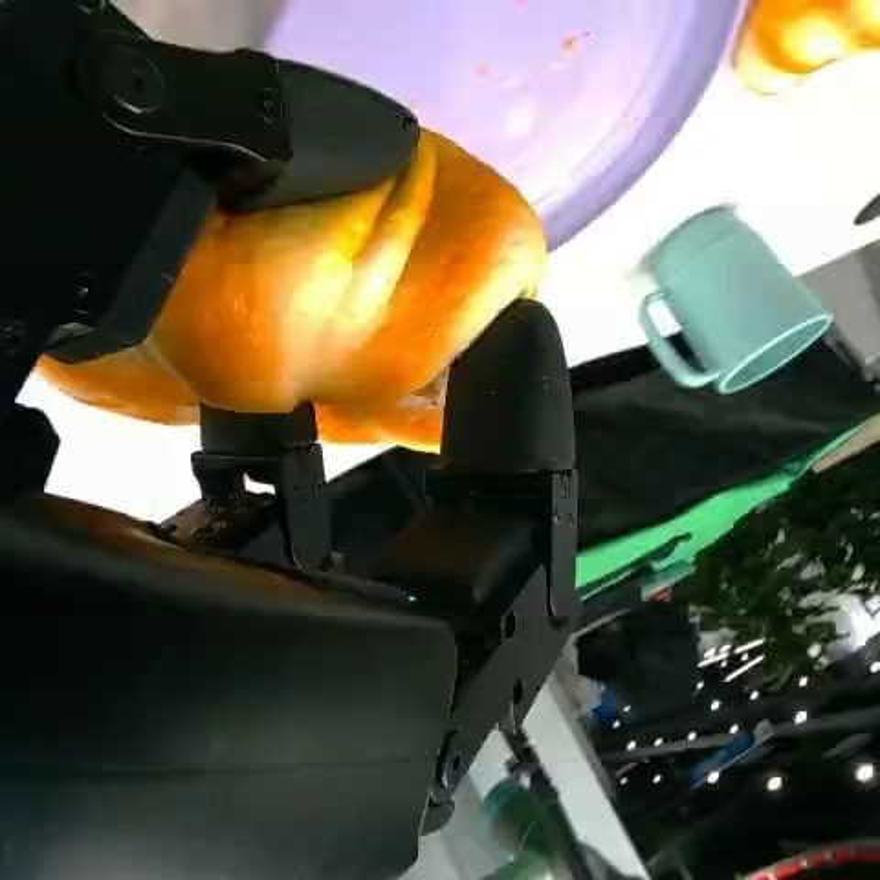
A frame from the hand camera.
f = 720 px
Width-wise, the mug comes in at eleven centimetres.
